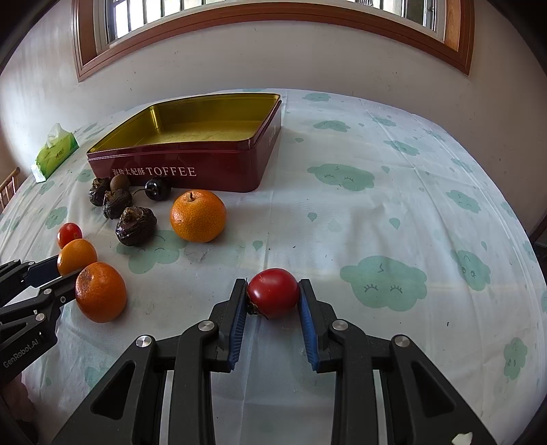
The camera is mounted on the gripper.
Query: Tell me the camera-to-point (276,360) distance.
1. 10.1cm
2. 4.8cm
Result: 1
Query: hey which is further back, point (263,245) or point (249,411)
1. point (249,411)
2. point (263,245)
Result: 2
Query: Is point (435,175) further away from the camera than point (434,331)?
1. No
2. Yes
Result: 2
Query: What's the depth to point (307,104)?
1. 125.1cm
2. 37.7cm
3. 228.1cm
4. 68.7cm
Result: 2
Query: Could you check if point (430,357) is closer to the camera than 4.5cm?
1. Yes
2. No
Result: 2
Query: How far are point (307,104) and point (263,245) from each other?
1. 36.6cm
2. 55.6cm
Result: 1
